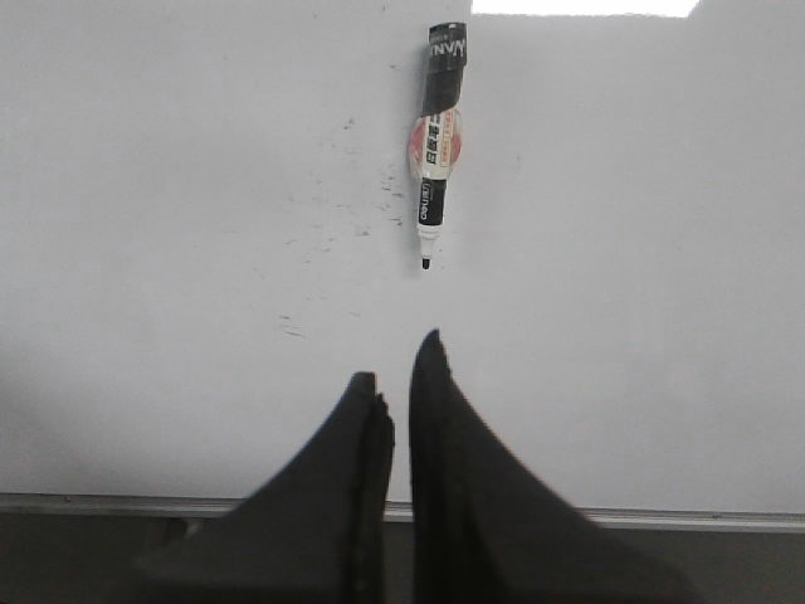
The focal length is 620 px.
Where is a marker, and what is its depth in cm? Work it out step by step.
Pixel: (434, 145)
Opposite edges: (409, 143), (459, 146)
Apparent span = sqrt((459 - 409)^2 + (146 - 143)^2) = 50 px
Real span: about 2.8 cm
Depth = focal length * real span / apparent span = 620 * 2.8 / 50 = 34.7 cm
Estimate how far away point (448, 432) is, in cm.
9.4
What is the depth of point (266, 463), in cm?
45.9
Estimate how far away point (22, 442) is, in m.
0.456
